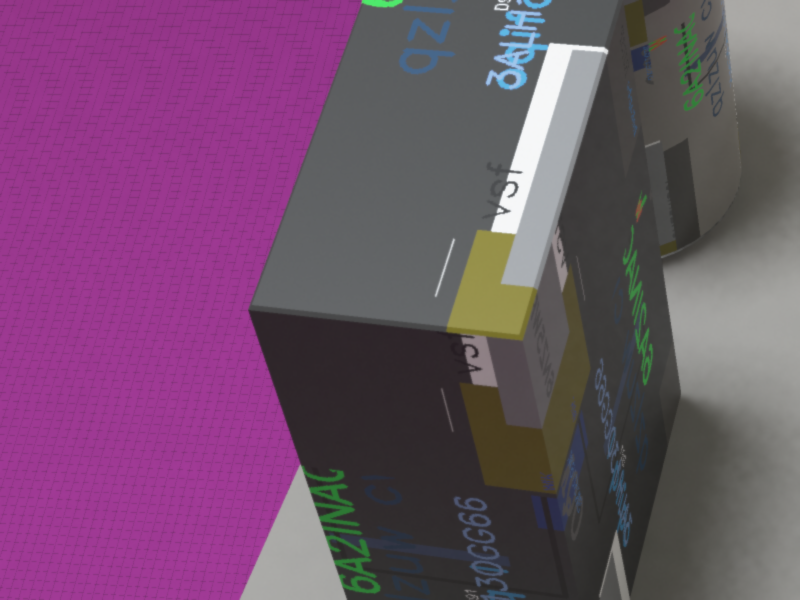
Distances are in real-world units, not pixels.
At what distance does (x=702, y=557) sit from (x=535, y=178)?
0.497 ft

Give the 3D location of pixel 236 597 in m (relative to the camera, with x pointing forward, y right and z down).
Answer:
(2.147, -0.129, 0.235)

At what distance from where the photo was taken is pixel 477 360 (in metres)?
0.561

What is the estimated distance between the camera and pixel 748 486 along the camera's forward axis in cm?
69.9

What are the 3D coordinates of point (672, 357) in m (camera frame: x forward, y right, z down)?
(0.703, 0.070, 0.015)

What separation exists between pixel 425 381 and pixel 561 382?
0.109 feet

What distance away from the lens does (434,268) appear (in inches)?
22.28

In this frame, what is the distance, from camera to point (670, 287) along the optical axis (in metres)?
0.744

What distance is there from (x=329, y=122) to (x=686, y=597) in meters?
0.166

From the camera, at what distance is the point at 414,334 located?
1.836 ft

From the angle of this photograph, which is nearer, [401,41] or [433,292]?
[433,292]

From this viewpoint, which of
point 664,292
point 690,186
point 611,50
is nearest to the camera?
point 611,50

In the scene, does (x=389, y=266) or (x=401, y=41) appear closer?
(x=389, y=266)

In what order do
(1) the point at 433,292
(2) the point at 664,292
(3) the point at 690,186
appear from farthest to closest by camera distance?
(3) the point at 690,186, (2) the point at 664,292, (1) the point at 433,292

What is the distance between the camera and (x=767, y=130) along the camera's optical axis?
773mm

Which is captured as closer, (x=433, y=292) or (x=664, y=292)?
(x=433, y=292)

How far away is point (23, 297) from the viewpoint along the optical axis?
238.1cm

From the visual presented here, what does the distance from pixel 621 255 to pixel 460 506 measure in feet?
0.236

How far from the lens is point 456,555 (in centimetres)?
62.6

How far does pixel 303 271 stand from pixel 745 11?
0.898 feet

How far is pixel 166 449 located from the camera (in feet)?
7.382

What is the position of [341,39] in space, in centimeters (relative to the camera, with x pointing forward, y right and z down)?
(251.2, -5.4, -24.0)

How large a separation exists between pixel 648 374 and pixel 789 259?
8.5 cm
